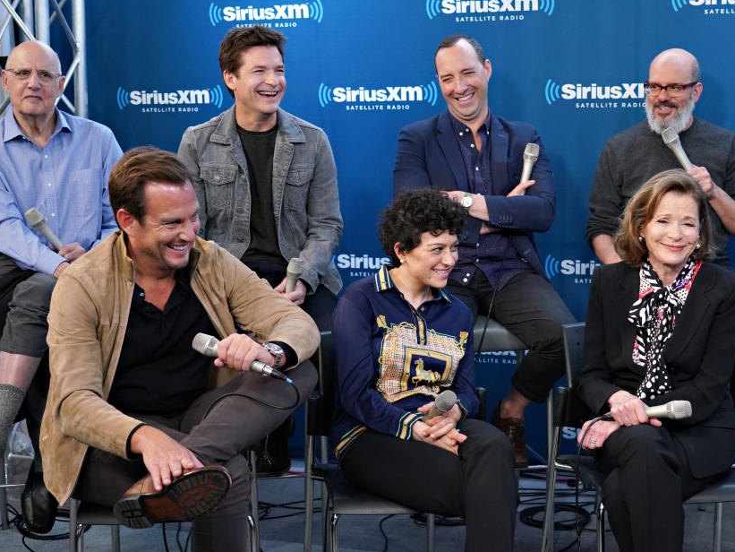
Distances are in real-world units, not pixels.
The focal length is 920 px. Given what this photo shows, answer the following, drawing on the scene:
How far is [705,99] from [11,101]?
2.99 m

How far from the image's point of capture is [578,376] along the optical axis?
3.00 metres

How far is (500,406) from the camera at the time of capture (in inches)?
150

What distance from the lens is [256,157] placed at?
3.87 m

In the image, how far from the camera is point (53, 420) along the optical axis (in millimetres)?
2471

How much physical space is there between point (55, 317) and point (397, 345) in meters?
1.00

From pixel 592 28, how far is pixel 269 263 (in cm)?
183

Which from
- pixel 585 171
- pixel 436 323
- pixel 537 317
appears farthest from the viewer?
pixel 585 171

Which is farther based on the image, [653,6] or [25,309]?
[653,6]

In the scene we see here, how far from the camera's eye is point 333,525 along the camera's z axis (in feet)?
8.47

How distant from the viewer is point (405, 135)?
3943mm

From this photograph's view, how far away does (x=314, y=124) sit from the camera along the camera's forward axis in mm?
4667

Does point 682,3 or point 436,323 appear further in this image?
point 682,3

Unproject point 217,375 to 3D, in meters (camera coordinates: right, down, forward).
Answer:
(-0.45, 0.30, 2.77)

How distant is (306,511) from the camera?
3.06 m

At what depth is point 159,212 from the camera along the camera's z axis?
2.61m

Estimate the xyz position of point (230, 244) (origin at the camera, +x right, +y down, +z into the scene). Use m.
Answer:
(-0.57, -0.13, 3.80)

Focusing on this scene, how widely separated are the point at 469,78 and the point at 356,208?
1049 millimetres

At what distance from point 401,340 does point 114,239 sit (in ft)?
2.99

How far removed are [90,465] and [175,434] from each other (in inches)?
9.3

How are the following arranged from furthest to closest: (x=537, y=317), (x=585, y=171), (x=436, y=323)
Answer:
(x=585, y=171) → (x=537, y=317) → (x=436, y=323)

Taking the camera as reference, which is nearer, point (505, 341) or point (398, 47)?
point (505, 341)

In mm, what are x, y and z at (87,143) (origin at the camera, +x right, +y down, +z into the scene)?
(-1170, -552, 3853)
